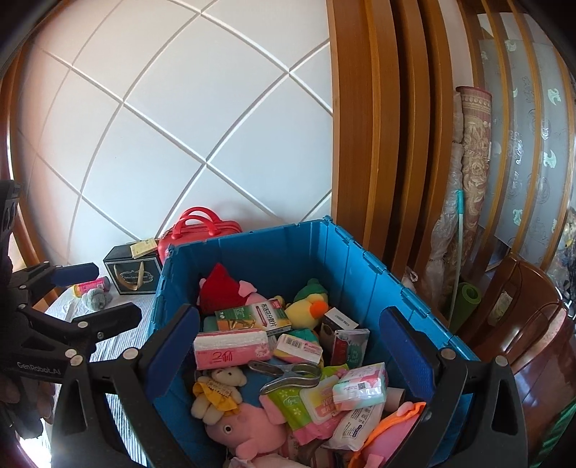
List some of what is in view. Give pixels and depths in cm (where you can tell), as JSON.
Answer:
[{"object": "pink tissue pack", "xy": [230, 347], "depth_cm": 29.3}, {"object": "small teddy bear", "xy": [216, 392], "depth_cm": 25.4}, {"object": "yellow duck plush", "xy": [310, 302], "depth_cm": 49.8}, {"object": "chair", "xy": [522, 306]}, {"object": "blue plastic bin", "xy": [274, 252], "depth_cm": 56.4}, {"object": "red case", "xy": [202, 227], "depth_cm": 69.5}]

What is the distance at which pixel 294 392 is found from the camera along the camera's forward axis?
0.26 metres

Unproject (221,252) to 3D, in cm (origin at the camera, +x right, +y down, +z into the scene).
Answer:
(-16.0, 2.0, 51.9)

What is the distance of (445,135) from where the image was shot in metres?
0.61

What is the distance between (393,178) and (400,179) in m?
0.07

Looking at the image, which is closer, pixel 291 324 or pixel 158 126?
pixel 291 324

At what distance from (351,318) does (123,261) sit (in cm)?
78.7

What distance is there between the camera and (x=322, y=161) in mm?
762

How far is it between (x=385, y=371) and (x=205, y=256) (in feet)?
1.47

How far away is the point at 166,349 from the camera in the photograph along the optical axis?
3.06 inches

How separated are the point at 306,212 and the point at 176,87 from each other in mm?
679

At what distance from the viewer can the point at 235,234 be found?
1.706ft

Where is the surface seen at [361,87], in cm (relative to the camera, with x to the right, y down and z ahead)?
(23.3, -49.1, 53.9)

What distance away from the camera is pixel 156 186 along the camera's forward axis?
68.9 centimetres

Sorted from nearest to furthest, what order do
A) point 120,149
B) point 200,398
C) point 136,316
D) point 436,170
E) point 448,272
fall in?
point 136,316 < point 200,398 < point 120,149 < point 436,170 < point 448,272

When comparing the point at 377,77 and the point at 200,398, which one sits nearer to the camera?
the point at 200,398

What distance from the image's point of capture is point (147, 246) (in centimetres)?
70.1

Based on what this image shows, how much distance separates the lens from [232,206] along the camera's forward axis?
785 mm
